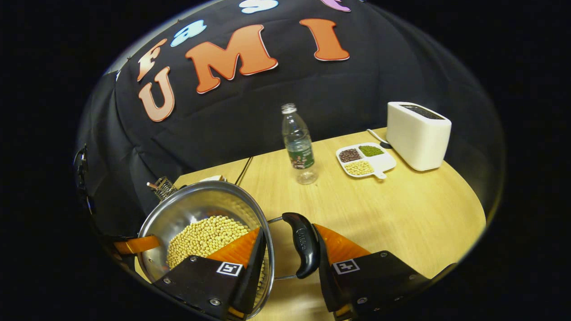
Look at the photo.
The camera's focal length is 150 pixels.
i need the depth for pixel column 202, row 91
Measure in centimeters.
47.1 centimetres

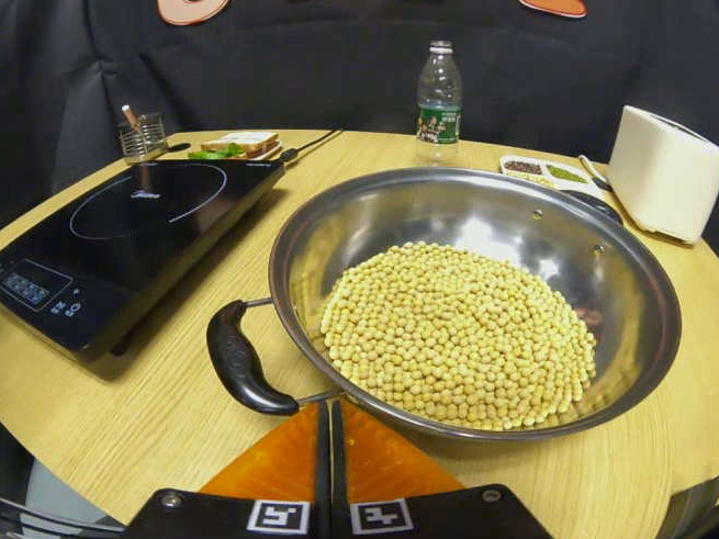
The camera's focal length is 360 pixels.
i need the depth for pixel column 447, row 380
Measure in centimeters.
20.0 centimetres

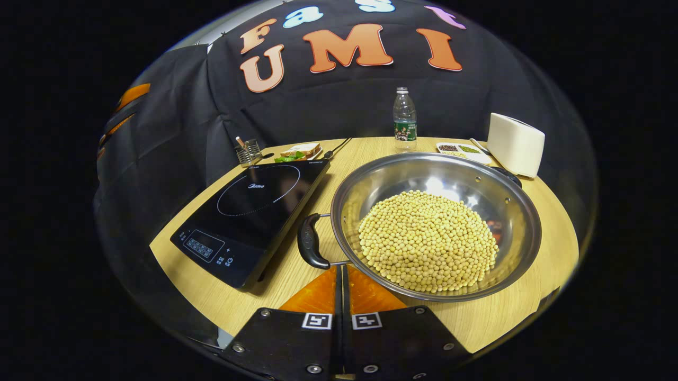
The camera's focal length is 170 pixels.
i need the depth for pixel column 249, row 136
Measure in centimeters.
80.0 centimetres

